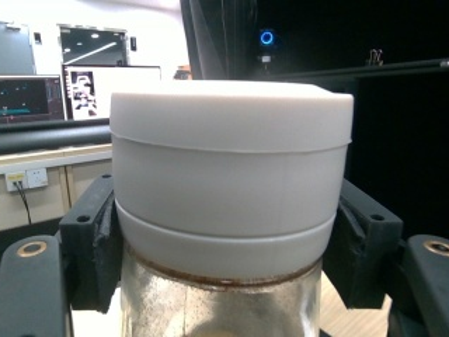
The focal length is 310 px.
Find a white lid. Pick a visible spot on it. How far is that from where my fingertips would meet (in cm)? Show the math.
Where the fingertips would meet: at (212, 188), depth ≈ 11.4 cm
White lid: at (229, 169), depth ≈ 5.9 cm
Forward = object depth - fingertip depth = 5.9 - 11.4 = -5.5 cm
Right of the fingertips ≈ -0.1 cm
Down from the fingertips ≈ -0.7 cm
Straight-line distance = sqrt(forward^2 + right^2 + down^2) = sqrt((-5.5)^2 + (-0.1)^2 + (-0.7)^2) = 5.5 cm
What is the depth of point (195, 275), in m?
0.067
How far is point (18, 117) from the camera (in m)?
1.665
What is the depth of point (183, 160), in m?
0.060
